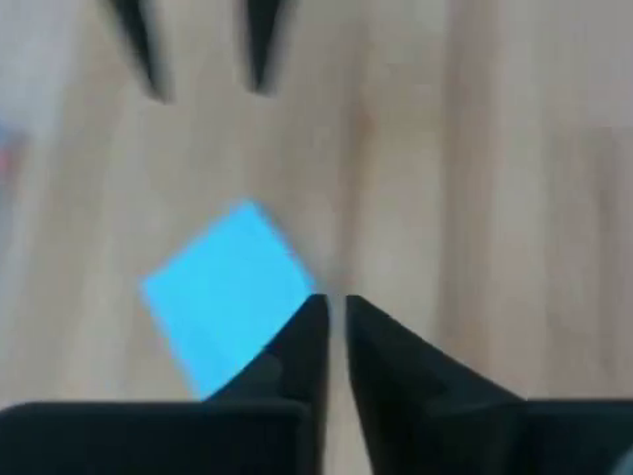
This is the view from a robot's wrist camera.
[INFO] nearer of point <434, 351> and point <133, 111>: point <434, 351>
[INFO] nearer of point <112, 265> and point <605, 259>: point <605, 259>
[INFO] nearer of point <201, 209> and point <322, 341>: point <322, 341>
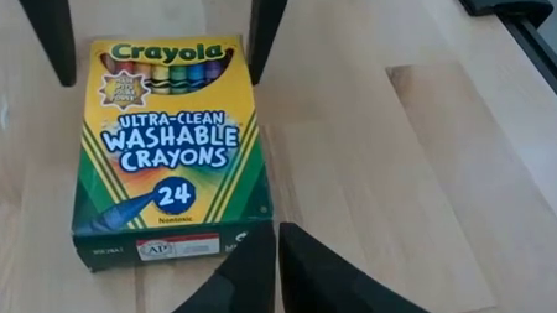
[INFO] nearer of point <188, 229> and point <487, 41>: point <188, 229>
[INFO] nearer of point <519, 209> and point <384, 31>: point <519, 209>
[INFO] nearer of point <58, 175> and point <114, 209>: point <114, 209>
